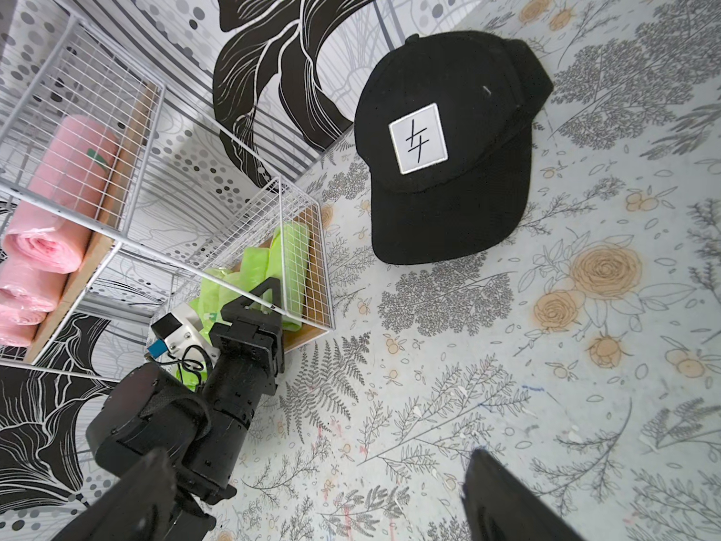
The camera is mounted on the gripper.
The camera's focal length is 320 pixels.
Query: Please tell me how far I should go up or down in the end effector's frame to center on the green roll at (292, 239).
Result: down: 1.9 inches
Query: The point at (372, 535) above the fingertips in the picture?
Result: no
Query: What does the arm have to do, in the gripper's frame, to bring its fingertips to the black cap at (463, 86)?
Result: right: 5.0 inches / up: 4.2 inches / forward: 10.5 inches
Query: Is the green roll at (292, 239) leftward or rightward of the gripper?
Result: left
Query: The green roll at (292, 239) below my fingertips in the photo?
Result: no
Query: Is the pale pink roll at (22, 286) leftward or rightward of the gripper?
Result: left
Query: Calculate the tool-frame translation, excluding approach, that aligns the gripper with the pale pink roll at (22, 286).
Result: left: 10.0 inches / down: 1.4 inches
